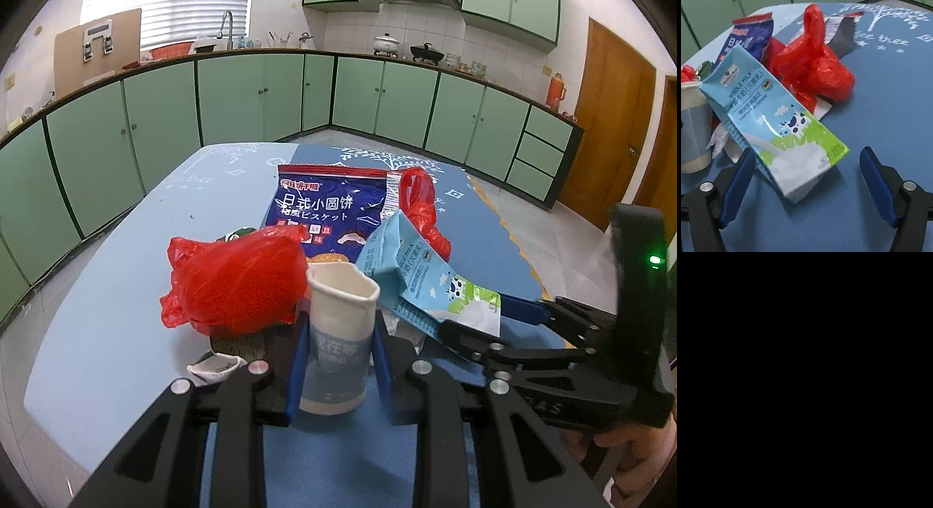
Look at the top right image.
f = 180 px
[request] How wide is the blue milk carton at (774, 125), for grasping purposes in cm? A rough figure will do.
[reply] Around 4 centimetres.
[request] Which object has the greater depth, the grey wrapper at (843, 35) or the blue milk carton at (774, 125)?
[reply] The grey wrapper.
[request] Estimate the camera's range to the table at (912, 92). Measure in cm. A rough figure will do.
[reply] Around 17 centimetres.
